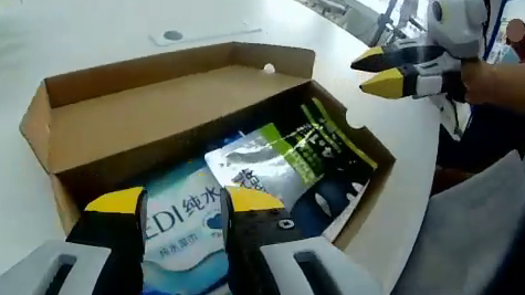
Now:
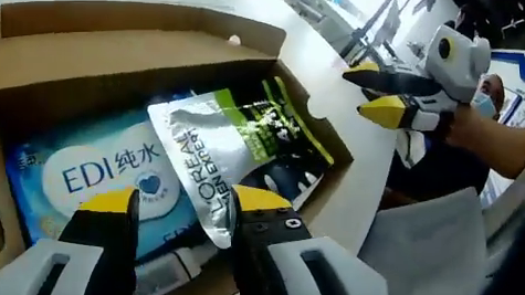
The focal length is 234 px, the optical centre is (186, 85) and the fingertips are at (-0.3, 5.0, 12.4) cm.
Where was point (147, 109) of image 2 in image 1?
[204, 157]
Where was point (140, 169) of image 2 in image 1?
[206, 210]
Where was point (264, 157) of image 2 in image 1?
[313, 178]
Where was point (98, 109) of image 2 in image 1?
[161, 164]
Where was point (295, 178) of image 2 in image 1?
[343, 190]
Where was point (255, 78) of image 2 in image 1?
[295, 105]
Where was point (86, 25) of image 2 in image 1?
[129, 83]
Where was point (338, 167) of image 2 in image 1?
[382, 170]
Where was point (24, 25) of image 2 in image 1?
[71, 95]
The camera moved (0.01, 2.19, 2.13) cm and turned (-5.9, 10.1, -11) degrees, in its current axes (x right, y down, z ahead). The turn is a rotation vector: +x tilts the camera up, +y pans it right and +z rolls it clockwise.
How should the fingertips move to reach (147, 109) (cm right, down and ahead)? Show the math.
Same point in image 1: (204, 157)
Lens distortion: too large to triangulate
Depth by eye ≈ 18.8 cm
Right of the camera = (x − centre x) × depth / focal length = (147 − 186) × 18.8 / 234 = -3.1 cm
Down from the camera = (y − centre y) × depth / focal length = (109 − 85) × 18.8 / 234 = 1.9 cm
From the fingertips = (right, down, depth) − fingertips = (-3.1, 1.9, 18.8) − (-0.3, 5.0, 12.4) = (-2.8, -3.1, 6.4) cm
Between the fingers? no
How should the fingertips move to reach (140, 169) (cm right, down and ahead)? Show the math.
Same point in image 1: (206, 210)
Lens distortion: too large to triangulate
Depth by eye ≈ 16.0 cm
Right of the camera ≈ -3.3 cm
Down from the camera ≈ 6.1 cm
From the fingertips = (right, down, depth) − fingertips = (-3.3, 6.1, 16.0) − (-0.3, 5.0, 12.4) = (-3.0, 1.1, 3.6) cm
Between the fingers? no
